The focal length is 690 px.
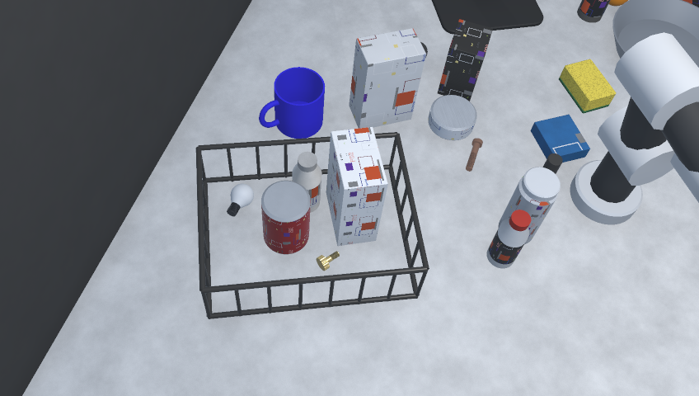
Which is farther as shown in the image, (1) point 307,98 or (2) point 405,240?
(1) point 307,98

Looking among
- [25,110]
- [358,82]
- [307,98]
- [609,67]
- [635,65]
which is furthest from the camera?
[609,67]

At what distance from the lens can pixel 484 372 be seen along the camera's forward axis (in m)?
1.03

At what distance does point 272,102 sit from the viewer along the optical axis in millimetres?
1170

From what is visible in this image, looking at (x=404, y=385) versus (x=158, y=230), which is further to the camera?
(x=158, y=230)

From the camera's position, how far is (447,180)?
1.21 m

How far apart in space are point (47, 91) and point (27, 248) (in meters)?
0.20

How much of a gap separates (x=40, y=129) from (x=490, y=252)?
2.243 feet

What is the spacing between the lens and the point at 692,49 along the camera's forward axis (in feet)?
4.67

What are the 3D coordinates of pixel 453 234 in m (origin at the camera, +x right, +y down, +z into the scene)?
(0.174, 0.061, 1.150)

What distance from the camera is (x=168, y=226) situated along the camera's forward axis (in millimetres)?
1120

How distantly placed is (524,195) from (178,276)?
0.55 m

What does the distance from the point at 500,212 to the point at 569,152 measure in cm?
17.5

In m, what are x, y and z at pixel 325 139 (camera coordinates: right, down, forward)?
(-0.039, -0.093, 1.111)

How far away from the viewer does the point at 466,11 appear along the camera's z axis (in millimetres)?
1427

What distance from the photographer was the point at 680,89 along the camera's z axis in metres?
0.88

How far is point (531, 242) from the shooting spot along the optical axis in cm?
115.3
